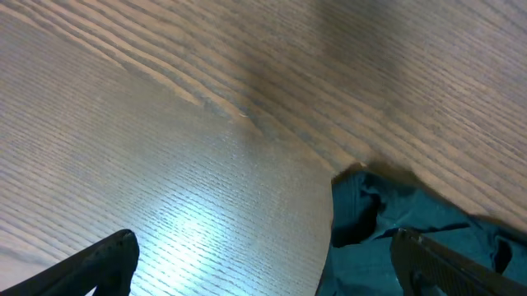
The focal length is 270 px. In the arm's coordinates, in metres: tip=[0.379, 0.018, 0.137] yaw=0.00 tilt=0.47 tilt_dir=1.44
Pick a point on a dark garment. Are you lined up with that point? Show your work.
Dark garment: pixel (380, 205)
Where the gripper would land: (253, 187)
Gap right in the picture ≈ 0.107 m
Gap up in the picture ≈ -0.012 m
Picture right, in the arm's axes = (cos(yaw), sin(yaw)) = (cos(0.00), sin(0.00)) = (1.000, 0.000)
Picture up, in the arm's axes = (-sin(yaw), cos(yaw)) = (0.000, 1.000)
Move = gap right × picture right + gap up × picture up = 0.107 × (1.000, 0.000) + (-0.012) × (0.000, 1.000) = (0.107, -0.012) m
New position = tip + move = (0.379, 0.018) + (0.107, -0.012) = (0.486, 0.006) m
Distance to move = √(0.107² + (-0.012)²) = 0.108 m
Lined up (within 0.02 m)? 0.108 ≥ 0.02, so no
